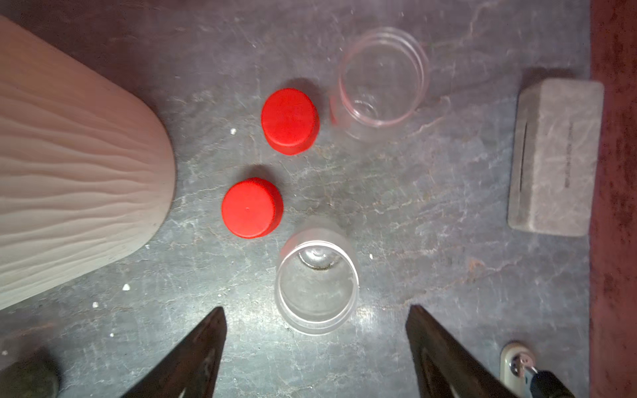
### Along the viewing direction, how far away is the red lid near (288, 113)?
approximately 10.1 inches

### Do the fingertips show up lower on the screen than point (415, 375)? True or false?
false

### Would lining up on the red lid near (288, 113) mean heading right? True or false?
false

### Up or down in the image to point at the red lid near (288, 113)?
up

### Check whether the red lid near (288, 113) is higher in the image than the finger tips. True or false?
true

